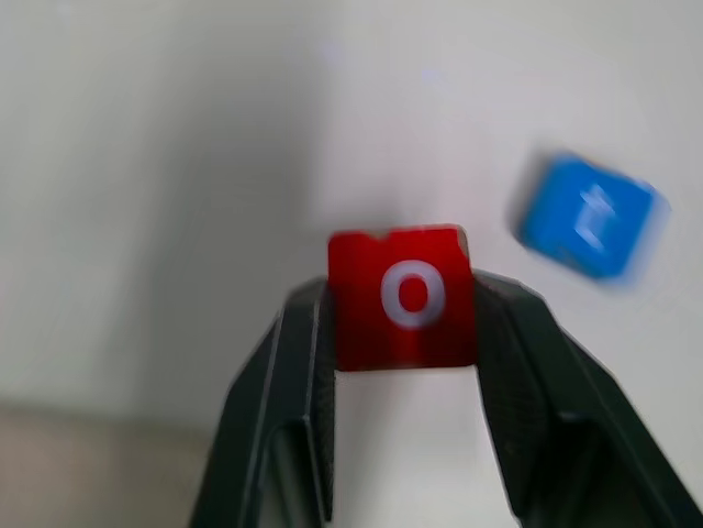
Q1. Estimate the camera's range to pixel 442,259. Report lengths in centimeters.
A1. 9.4 cm

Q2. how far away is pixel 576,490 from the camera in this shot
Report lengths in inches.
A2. 2.4 in

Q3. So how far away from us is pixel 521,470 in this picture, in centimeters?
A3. 6.7 cm

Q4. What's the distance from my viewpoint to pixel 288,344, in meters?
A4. 0.070 m

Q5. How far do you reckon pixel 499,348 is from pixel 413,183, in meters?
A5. 0.092 m

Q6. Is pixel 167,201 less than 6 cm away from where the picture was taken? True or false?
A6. False

